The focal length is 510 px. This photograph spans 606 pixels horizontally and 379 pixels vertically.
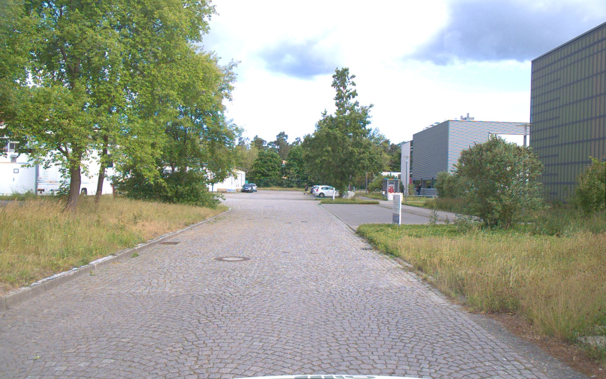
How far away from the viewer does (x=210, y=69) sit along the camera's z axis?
779 inches

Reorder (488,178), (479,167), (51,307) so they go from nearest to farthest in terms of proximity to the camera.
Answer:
1. (51,307)
2. (488,178)
3. (479,167)

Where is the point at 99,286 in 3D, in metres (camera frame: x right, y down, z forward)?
(-3.32, 1.51, 8.12)

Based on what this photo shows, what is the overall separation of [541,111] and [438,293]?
31765mm

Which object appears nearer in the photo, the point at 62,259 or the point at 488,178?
the point at 62,259

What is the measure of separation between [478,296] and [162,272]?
551cm

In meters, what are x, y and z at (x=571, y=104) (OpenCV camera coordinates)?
(16.34, -4.84, 31.63)

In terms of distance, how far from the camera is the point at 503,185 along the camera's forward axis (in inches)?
667

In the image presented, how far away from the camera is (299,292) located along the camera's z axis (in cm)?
731

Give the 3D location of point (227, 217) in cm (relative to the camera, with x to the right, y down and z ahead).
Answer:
(-394, 144, 2487)

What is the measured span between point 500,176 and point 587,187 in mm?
2829

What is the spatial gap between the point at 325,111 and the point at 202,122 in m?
31.1

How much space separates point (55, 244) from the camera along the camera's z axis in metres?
9.47

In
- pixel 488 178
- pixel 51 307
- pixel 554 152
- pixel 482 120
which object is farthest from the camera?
pixel 482 120

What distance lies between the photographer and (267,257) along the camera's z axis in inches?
444

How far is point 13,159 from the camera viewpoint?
1361 inches

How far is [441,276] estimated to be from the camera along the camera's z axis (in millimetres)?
8202

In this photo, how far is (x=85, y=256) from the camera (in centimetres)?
976

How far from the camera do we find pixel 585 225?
45.4 feet

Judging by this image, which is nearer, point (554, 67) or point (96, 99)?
point (96, 99)

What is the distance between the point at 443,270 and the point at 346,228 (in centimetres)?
1199

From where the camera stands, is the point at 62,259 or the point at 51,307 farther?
the point at 62,259

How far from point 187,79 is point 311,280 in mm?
12073
